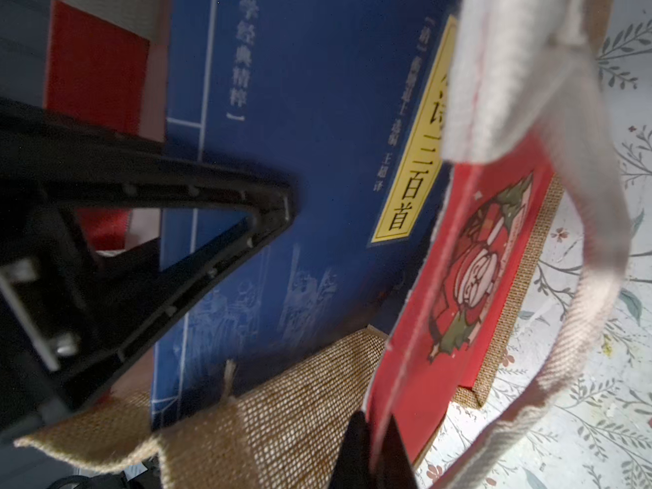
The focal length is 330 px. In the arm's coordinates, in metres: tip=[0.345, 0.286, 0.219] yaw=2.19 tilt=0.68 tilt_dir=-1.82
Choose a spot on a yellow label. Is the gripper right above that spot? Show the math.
Yellow label: at (419, 168)
Spot straight below the gripper: (492, 316)
Error right in the image ≈ -0.012 m
Error up in the image ≈ 0.087 m
Image right, in the arm's axes = (cos(yaw), sin(yaw)) = (cos(2.19), sin(2.19)) = (-0.580, 0.814)
Image up, in the arm's axes = (-sin(yaw), cos(yaw)) = (-0.814, -0.580)
Move = error right × image right + error up × image up = -0.012 × (-0.580, 0.814) + 0.087 × (-0.814, -0.580) = (-0.064, -0.060) m
New position = tip + move = (0.345, 0.286) + (-0.064, -0.060) = (0.281, 0.226) m
Distance to move = √((-0.064)² + (-0.060)²) = 0.088 m
Lined up (within 0.02 m)? 0.088 ≥ 0.02, so no
